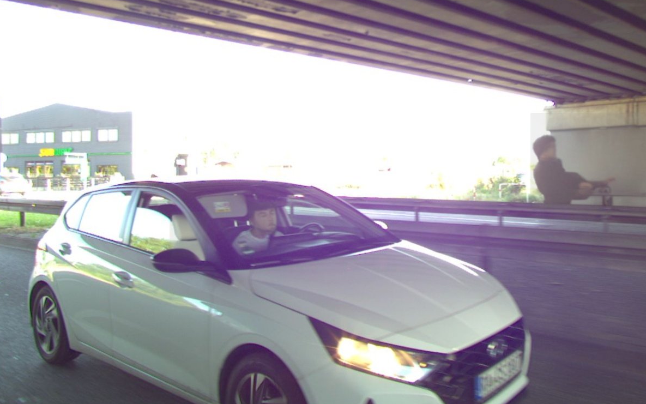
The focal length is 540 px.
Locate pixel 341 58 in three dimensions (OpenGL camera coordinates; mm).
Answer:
(582, 4317, -16590)

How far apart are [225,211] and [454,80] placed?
1779cm

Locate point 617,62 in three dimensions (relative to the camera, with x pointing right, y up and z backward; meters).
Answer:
(9.67, 4.43, -17.25)

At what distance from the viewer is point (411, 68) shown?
18.8 m

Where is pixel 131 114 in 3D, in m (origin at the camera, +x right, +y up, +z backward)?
(-18.24, 8.13, -52.34)

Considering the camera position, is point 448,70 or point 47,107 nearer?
point 448,70

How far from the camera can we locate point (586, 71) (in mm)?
18466

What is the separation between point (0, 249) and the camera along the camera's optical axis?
36.0 ft

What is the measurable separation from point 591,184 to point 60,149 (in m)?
49.5

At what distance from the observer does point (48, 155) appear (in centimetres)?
5548

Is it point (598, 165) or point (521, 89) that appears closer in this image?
point (521, 89)

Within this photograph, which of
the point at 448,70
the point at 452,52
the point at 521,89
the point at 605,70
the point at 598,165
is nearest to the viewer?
the point at 452,52

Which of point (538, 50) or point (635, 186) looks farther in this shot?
point (635, 186)

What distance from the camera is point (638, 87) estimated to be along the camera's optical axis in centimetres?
2165

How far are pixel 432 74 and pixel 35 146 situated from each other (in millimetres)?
49805

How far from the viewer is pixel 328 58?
16.5m

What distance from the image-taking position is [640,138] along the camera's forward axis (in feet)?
72.9

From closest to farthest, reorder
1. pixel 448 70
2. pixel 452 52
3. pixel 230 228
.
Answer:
pixel 230 228 → pixel 452 52 → pixel 448 70

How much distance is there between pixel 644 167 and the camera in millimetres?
22194

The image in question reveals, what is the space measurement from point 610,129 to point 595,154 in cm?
129

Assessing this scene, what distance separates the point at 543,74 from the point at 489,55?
3795 millimetres

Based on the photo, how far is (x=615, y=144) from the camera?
2292 cm

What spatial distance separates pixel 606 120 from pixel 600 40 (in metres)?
10.00
